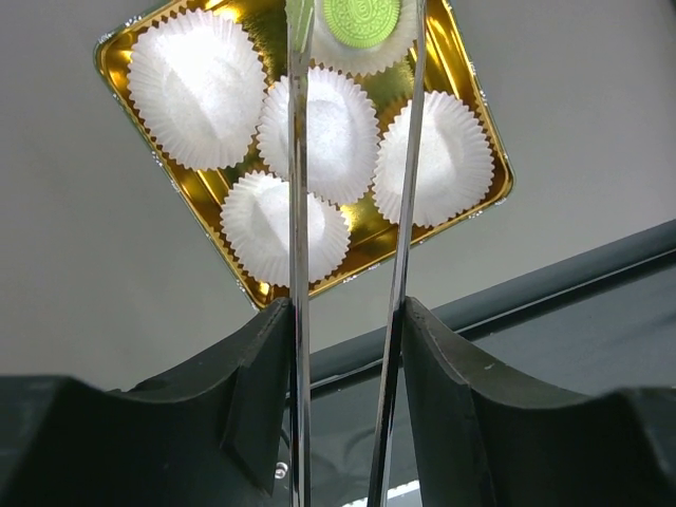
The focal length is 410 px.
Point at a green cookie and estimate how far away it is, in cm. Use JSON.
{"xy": [360, 23], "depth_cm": 22.7}
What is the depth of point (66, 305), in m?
0.292
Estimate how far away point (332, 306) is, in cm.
31.2
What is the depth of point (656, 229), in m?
0.317
